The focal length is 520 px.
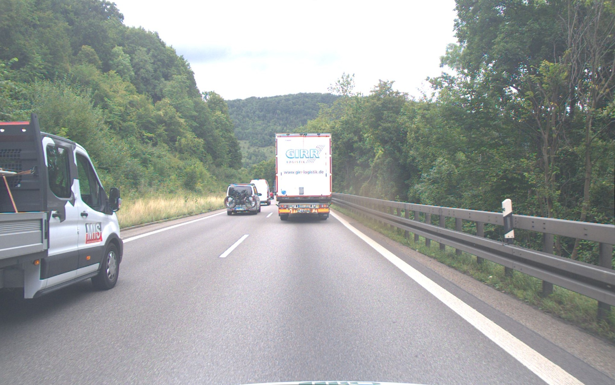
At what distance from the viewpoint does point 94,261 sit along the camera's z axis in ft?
23.7

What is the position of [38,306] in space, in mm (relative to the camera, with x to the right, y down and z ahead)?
(-3524, 1434, 6656)

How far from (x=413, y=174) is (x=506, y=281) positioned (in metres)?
33.5

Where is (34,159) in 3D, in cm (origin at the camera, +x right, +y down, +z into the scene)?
(-307, -31, 570)

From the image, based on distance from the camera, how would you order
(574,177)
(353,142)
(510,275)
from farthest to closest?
(353,142) > (574,177) > (510,275)

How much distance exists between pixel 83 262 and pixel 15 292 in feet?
5.47

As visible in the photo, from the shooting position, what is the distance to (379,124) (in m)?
43.3

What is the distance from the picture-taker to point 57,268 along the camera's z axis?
6126 millimetres

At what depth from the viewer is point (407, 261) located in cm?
1120

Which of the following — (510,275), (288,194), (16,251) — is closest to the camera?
(16,251)

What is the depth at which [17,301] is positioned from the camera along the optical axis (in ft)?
16.9

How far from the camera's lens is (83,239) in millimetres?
6883

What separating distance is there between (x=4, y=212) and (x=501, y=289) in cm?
675

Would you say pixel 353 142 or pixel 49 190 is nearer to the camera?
pixel 49 190

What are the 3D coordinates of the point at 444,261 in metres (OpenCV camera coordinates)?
(2.85, 1.49, 11.20)

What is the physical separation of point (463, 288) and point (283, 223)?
16272 mm

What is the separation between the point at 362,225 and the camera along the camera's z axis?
2328cm

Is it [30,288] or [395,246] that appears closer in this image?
[30,288]

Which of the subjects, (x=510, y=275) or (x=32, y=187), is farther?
(x=510, y=275)

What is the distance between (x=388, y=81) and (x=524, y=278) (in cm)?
3894

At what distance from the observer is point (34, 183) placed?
18.9ft

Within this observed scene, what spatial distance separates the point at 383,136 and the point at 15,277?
133 ft

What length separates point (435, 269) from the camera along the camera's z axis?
10056 millimetres
